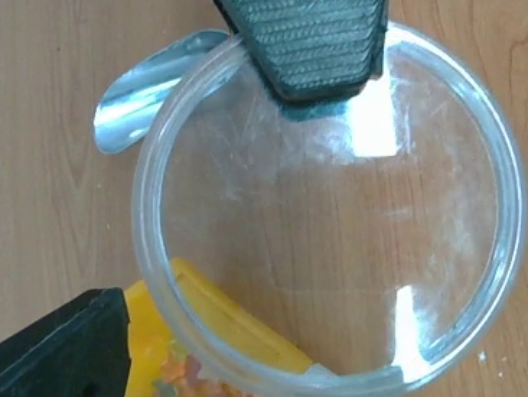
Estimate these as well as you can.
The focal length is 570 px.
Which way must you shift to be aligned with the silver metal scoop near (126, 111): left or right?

Left.

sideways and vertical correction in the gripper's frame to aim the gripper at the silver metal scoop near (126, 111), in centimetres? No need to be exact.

15 centimetres left, then 8 centimetres down.

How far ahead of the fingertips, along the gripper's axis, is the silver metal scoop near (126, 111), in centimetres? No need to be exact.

27 centimetres.

